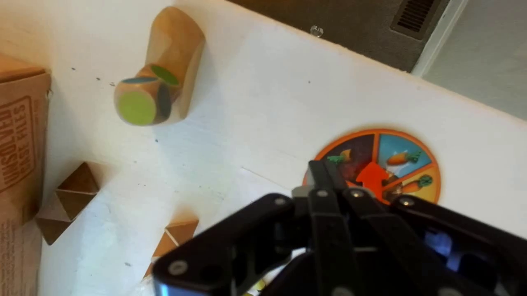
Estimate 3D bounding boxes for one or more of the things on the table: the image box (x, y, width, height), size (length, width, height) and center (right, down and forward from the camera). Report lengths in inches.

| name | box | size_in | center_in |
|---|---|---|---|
| brown triangular piece | [57, 162, 42, 32] | [0.8, 0.6, 0.8] | [-4.9, 1.0, 8.4] |
| brown triangular piece | [56, 191, 40, 29] | [0.8, 0.7, 0.8] | [-5.3, 1.4, 8.6] |

